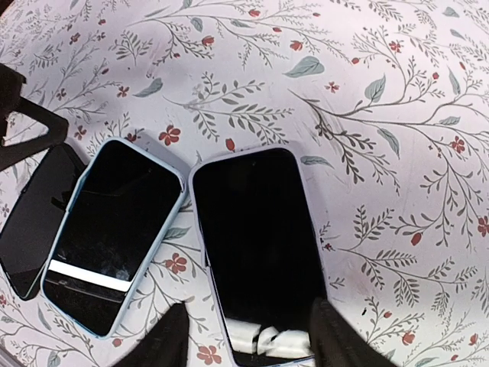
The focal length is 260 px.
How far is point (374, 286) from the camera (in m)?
0.161
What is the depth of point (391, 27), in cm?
19.6
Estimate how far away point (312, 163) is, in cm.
18.0
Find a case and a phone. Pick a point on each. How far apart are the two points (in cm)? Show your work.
Case: at (155, 246), depth: about 16.7 cm
Phone: at (257, 235), depth: about 16.3 cm
Offset in the image plane: about 7.0 cm
Depth offset = 16.7 - 16.3 = 0.4 cm
Straight-line distance = sqrt(offset in the image plane^2 + depth offset^2) = sqrt(7.0^2 + 0.4^2) = 7.0 cm
